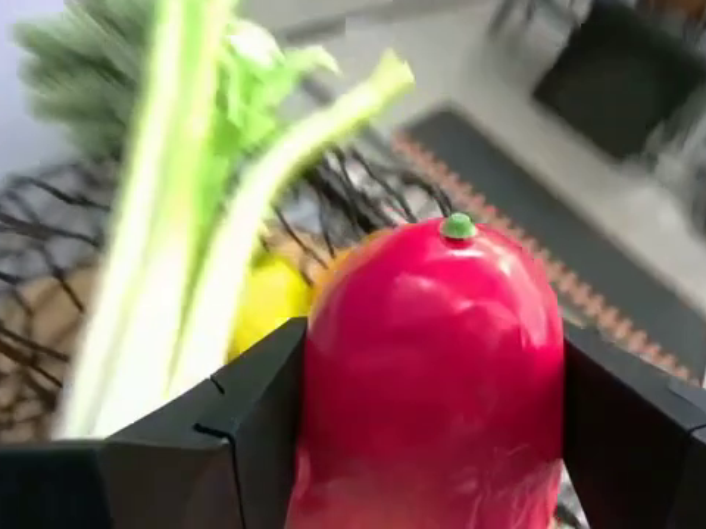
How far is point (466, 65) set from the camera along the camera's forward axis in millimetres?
2385

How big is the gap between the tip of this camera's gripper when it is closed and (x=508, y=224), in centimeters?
181.3

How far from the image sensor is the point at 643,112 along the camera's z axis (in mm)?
2107

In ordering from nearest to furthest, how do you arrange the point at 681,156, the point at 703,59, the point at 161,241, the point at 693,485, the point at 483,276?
the point at 693,485
the point at 483,276
the point at 161,241
the point at 703,59
the point at 681,156

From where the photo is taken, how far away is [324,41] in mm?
2065

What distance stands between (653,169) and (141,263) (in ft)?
9.429

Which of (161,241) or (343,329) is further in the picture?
(161,241)

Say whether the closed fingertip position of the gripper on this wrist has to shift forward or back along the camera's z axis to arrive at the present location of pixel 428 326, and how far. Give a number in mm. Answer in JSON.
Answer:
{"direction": "back", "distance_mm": 27}

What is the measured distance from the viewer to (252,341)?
0.235 meters

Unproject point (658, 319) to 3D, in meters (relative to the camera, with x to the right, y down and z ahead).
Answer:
(1.197, 0.216, 1.784)

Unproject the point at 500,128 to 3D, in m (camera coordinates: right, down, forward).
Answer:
(0.688, -0.632, 2.170)

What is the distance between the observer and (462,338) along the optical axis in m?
0.080

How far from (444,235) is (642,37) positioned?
2468mm

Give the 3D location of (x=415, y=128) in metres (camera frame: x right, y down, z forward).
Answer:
(0.261, -0.563, 1.965)

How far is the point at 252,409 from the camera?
0.070 m

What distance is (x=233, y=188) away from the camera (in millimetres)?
216

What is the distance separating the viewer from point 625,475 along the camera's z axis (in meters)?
0.075

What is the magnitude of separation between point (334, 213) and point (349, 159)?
0.057m

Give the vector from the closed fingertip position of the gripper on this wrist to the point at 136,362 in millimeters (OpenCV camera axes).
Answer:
(-104, 21, 86)

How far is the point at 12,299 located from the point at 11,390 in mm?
41

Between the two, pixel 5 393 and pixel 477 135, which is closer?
pixel 5 393

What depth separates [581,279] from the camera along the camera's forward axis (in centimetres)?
177.5

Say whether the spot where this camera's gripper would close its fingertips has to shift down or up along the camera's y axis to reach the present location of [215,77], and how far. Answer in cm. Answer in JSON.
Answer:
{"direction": "up", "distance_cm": 10.1}

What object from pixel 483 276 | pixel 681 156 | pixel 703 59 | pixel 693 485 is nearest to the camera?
pixel 693 485

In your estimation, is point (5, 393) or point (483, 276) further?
point (5, 393)

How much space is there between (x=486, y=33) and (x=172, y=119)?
2887 mm

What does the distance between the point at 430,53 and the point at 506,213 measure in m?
0.993
